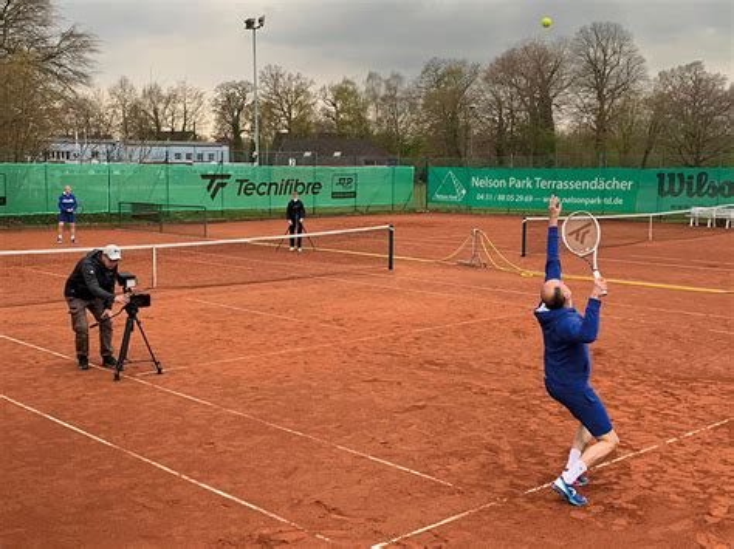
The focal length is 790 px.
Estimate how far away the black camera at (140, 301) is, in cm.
965.6
